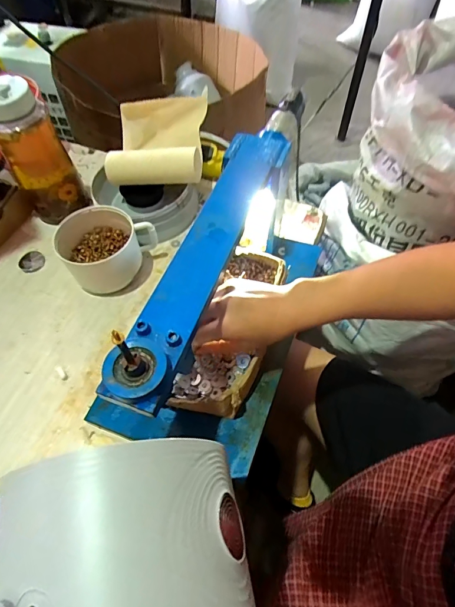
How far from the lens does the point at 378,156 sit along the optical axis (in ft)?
1.792

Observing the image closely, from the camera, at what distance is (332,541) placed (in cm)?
46.9

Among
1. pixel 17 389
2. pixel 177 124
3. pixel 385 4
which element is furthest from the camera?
pixel 385 4

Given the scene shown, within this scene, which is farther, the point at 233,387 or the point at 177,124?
the point at 177,124

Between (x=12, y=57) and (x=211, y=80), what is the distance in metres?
0.791

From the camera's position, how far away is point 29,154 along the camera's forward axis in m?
0.548

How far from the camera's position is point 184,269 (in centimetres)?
35.5

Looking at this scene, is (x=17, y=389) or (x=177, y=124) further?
(x=177, y=124)

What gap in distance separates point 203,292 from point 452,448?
37.4cm

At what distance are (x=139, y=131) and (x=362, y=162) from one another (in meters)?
0.366

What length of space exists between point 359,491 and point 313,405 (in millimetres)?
173

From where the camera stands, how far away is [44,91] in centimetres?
145.9

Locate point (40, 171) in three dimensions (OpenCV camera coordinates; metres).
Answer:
(-0.290, -0.205, 0.587)

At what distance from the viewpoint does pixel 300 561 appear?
444mm

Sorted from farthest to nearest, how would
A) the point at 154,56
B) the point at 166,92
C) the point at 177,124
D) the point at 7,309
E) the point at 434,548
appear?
the point at 166,92, the point at 154,56, the point at 177,124, the point at 7,309, the point at 434,548

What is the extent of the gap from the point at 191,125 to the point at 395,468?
1.928 feet

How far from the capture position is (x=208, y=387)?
1.434ft

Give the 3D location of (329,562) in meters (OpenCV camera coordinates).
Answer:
(0.124, 0.313, 0.458)

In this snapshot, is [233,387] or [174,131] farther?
[174,131]

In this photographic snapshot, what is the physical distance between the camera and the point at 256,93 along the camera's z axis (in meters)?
1.056

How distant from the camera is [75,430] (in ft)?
1.493

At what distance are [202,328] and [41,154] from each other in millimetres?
390

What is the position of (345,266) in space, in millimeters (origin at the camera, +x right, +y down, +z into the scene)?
(207, -66, 662)
